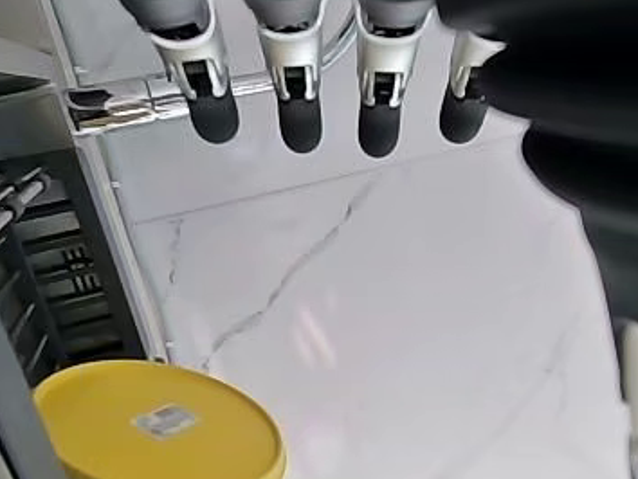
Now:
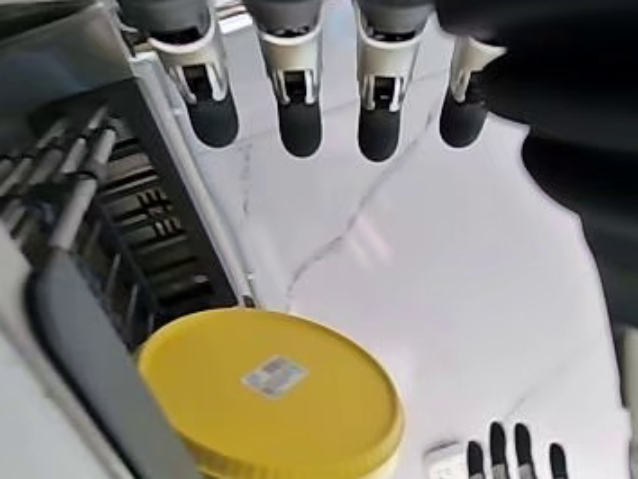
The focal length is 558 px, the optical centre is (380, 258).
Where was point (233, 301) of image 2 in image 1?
[141, 357]
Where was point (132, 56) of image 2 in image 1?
[76, 130]
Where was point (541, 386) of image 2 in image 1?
[454, 477]
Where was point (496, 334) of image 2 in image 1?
[410, 419]
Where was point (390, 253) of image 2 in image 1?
[309, 331]
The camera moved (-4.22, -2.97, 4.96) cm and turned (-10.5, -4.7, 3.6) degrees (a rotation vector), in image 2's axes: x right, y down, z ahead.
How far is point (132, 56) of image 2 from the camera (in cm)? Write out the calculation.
Same point in image 1: (76, 130)
Lens distortion: small
Corrected for the turn = (76, 130) rotated by (10.5, 4.7, -3.6) degrees = (107, 43)
Shift in x = 107 - 132 = -25 px
Pixels from centre = 107 - 380 = -273 px
Depth = (focal length * move right - pixels from centre * move ahead) / shift = (558 * (-4.22) - (-273) * 4.96) / (-25) = (-2354.76 - (-1354.08)) / (-25) = -1000.68 / (-25) = 40.0 cm
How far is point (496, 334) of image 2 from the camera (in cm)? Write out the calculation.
Same point in image 1: (410, 419)
Lens distortion: small
Corrected for the turn = (410, 419) rotated by (10.5, 4.7, -3.6) degrees = (461, 310)
Shift in x = 461 - 496 = -35 px
Pixels from centre = 461 - 380 = 81 px
Depth = (focal length * move right - pixels from centre * move ahead) / shift = (558 * (-4.22) - 81 * 4.96) / (-35) = (-2354.76 - 401.76) / (-35) = -2756.52 / (-35) = 78.8 cm
